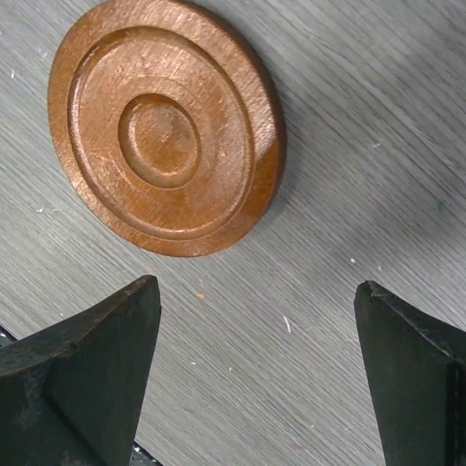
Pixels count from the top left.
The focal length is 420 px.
The along-axis distance from the fingertips to the wooden coaster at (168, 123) works out to 2.8 in.
For alignment with the wooden coaster, the direction of travel is left.
